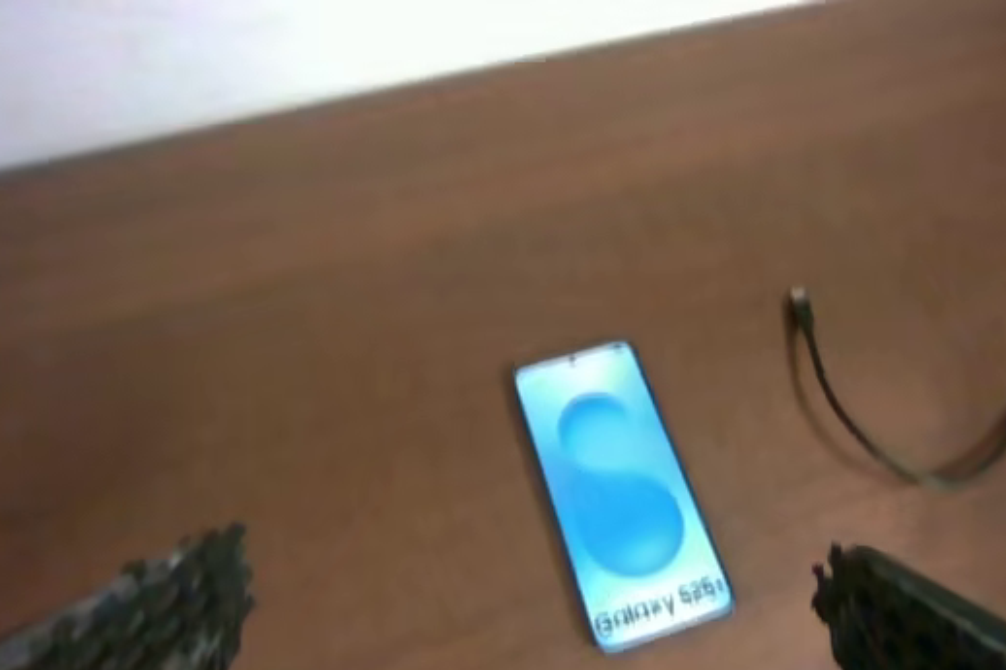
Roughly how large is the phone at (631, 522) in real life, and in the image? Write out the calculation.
True size ~ 15.8 cm
Edges: (575, 352), (668, 632)
Size in pixels = sqrt((668 - 575)**2 + (632 - 352)**2) = 295 px
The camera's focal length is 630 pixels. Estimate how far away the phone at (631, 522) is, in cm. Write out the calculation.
Distance = focal length * true size / size in pixels = 630 * 15.8 / 295 = 33.7 cm
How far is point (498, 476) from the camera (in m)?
0.350
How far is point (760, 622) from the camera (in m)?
0.319
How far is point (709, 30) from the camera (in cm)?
52.6
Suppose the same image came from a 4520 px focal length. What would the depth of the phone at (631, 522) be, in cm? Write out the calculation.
Distance = focal length * true size / size in pixels = 4520 * 15.8 / 295 = 242.1 cm
